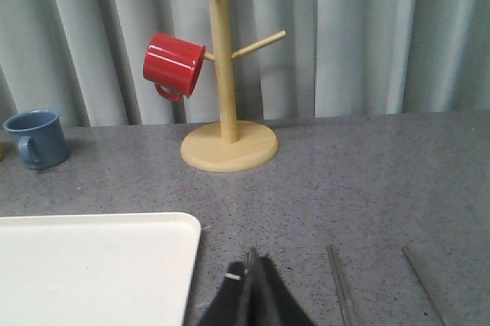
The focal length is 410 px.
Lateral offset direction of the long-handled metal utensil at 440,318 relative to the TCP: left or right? right
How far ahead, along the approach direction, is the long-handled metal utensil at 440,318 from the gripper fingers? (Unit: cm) 19.2 cm
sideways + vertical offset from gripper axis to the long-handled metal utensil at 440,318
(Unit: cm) 16.1 cm to the right; 16.4 cm down
